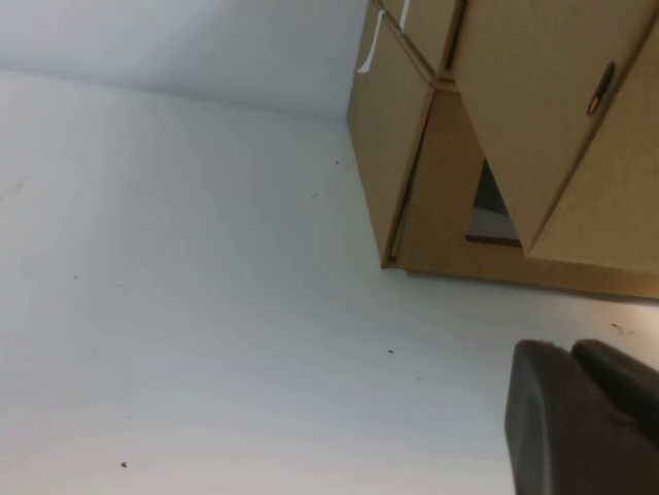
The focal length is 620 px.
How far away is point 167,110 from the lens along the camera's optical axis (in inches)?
21.67

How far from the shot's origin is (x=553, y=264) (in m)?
0.390

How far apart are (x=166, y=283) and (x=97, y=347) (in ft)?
0.193

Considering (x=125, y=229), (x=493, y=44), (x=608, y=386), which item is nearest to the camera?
(x=608, y=386)

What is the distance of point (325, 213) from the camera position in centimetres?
44.0

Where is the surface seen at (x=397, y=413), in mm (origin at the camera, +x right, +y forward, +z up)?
(35, 290, -73)

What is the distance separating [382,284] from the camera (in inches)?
14.83

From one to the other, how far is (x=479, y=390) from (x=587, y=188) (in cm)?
14.7

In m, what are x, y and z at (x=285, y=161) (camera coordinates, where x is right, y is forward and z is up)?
(-0.030, 0.504, 0.076)

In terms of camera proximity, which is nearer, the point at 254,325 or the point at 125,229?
the point at 254,325

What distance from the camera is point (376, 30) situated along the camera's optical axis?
0.484m

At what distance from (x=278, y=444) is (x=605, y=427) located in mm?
195

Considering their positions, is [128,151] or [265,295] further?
[128,151]

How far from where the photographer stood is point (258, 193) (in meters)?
0.449

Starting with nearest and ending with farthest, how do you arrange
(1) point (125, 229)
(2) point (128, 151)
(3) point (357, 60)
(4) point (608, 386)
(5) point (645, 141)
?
(4) point (608, 386) → (5) point (645, 141) → (1) point (125, 229) → (2) point (128, 151) → (3) point (357, 60)

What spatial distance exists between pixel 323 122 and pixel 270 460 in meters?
0.397

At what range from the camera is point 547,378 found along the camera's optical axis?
99 millimetres

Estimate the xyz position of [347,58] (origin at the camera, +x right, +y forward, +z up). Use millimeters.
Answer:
(22, 554, 175)

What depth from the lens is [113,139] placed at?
483mm

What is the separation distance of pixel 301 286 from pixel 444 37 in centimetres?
15.5

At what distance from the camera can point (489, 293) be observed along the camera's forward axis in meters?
0.389

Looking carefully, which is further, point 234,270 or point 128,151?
point 128,151

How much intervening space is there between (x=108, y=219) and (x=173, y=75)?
21.3 centimetres
